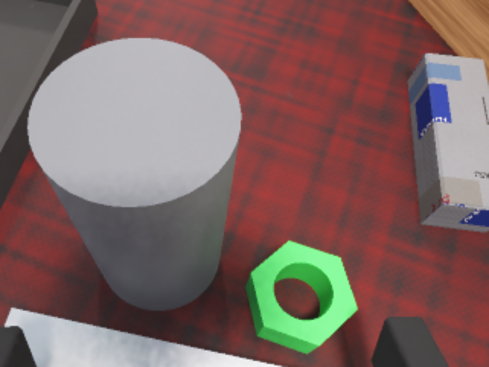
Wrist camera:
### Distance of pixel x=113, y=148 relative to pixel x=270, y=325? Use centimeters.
roughly 6.5 cm

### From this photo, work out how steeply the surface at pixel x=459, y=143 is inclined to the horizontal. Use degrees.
roughly 0 deg

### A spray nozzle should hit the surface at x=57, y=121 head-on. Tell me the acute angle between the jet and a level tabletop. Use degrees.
roughly 90 deg

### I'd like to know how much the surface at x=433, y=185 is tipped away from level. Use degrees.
roughly 89 deg

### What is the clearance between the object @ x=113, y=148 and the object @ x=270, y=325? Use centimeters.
roughly 1.0 cm

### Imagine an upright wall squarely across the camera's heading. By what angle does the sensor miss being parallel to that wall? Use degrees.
roughly 58 deg

